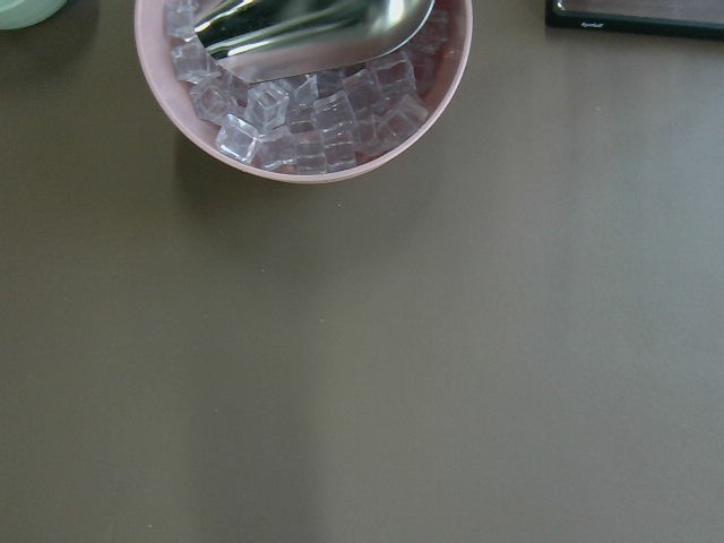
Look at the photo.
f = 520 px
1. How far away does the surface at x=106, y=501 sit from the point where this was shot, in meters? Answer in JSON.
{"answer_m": 0.380}
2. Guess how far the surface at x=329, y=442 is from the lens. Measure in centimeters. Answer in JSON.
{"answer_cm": 38.4}
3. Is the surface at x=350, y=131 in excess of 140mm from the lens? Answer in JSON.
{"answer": true}
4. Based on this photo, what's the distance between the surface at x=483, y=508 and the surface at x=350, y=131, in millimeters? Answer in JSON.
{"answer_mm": 284}
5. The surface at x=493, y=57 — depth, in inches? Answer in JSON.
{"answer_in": 16.0}
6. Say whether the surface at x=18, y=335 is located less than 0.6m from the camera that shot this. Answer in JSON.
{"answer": true}
